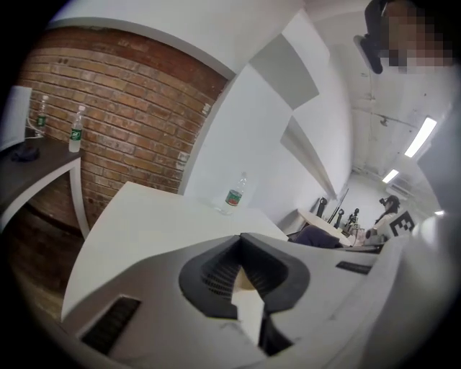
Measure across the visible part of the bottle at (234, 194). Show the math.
Physical size ≈ 21.0 cm
Edges: (224, 214), (246, 175)
Apparent size = √((246 − 224)² + (214 − 175)²) = 45 px
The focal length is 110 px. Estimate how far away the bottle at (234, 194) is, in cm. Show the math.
Distance from the camera = focal length × physical size / apparent size = 110 × 21.0 / 45 = 51.3 cm
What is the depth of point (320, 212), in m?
2.388
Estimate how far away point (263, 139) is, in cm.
57.1
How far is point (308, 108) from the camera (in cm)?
70.1
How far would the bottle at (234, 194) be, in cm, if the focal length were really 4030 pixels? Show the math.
Distance from the camera = focal length × physical size / apparent size = 4030 × 21.0 / 45 = 1880.7 cm
